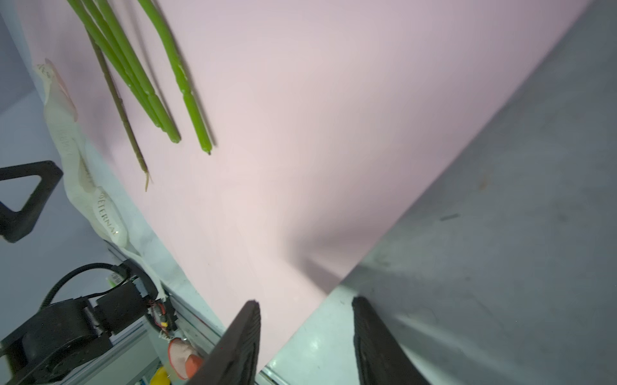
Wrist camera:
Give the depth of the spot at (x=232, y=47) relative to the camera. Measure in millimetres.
87 millimetres
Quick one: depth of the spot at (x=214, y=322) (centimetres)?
23.3 centimetres
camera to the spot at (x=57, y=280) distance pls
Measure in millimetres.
525 millimetres
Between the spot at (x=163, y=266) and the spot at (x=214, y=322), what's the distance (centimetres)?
10.9 centimetres
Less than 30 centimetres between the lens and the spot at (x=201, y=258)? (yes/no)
yes
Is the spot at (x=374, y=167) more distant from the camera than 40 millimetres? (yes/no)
yes
